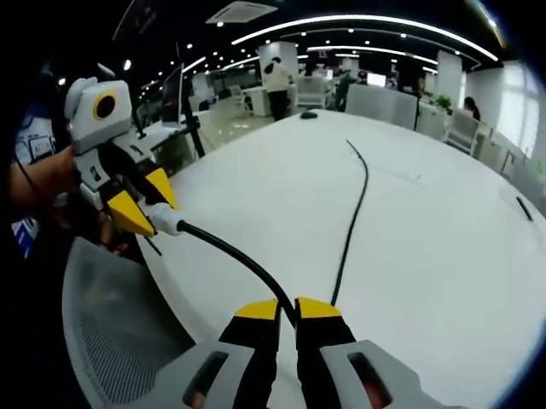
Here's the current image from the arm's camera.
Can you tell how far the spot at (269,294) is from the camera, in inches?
9.6 in
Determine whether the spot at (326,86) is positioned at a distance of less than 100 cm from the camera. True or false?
false
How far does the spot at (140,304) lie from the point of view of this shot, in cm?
21.0 cm
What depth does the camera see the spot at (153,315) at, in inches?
8.2 in
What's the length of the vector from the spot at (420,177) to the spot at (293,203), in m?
0.399 m
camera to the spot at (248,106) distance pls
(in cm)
385.1 cm
